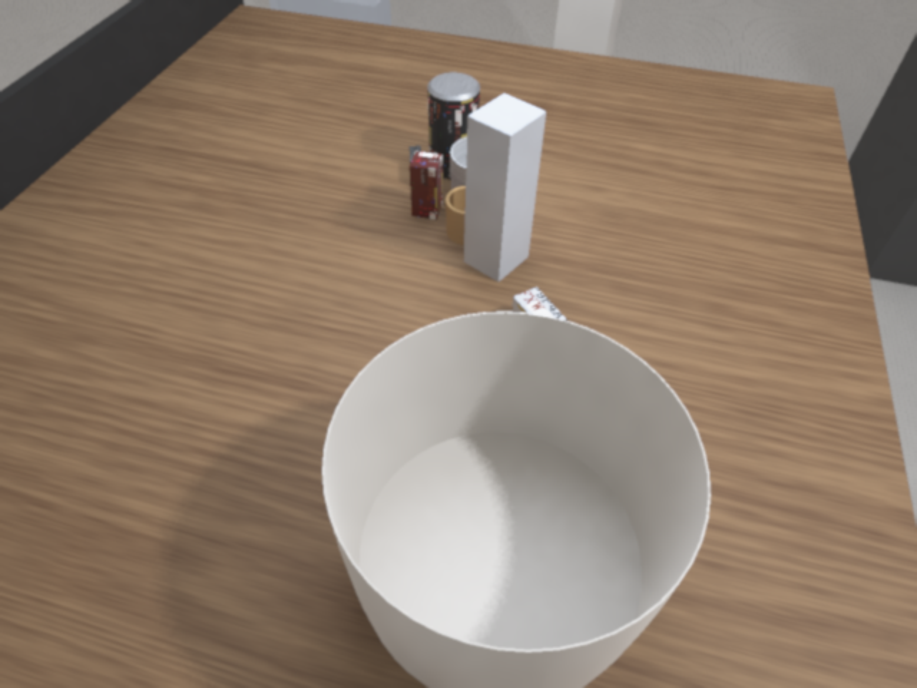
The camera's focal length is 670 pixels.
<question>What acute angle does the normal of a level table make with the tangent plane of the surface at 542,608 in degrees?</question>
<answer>90°</answer>
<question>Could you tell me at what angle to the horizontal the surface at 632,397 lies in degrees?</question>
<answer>89°</answer>
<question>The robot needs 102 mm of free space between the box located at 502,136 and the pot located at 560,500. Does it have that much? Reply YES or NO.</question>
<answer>YES</answer>
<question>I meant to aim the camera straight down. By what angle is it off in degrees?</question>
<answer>41°</answer>
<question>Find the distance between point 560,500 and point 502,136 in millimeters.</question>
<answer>344 mm</answer>
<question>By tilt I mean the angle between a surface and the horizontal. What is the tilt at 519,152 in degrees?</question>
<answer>90°</answer>
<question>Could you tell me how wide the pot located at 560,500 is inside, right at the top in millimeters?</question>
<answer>248 mm</answer>
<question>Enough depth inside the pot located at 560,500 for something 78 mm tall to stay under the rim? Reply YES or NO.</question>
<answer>YES</answer>
